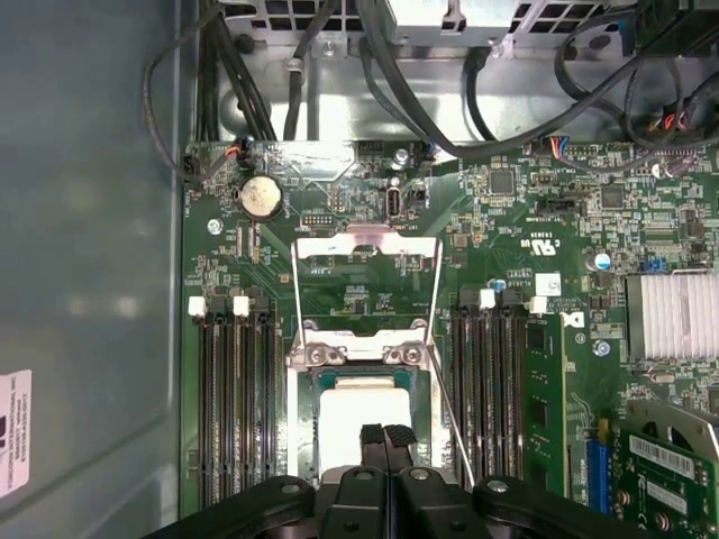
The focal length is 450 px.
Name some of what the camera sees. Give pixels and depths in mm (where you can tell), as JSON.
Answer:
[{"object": "green motherboard", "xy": [517, 212], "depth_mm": 229}, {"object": "white wall sticker", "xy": [15, 431]}, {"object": "cpu cover", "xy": [366, 235]}]

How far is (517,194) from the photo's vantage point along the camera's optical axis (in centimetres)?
22.9

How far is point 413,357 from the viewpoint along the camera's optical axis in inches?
8.51

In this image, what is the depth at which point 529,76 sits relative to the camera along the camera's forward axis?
9.75 inches

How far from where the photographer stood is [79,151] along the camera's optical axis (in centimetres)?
14.0

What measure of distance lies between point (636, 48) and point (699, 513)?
182 mm

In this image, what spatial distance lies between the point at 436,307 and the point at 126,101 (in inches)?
6.42

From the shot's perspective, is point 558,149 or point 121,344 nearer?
point 121,344

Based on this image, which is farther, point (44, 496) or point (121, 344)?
point (121, 344)

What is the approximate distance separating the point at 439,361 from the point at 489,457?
0.053 metres

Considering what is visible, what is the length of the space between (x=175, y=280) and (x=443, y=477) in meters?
0.160

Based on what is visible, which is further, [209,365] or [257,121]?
[257,121]

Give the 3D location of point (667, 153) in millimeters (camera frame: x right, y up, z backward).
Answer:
(164, 64, -232)

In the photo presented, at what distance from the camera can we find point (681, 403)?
0.224 meters

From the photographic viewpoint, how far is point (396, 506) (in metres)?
0.114

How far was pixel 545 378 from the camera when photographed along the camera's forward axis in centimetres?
19.9

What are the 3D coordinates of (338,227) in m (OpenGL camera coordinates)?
(-0.009, 0.024, -0.225)

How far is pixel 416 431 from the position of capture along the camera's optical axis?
8.57 inches
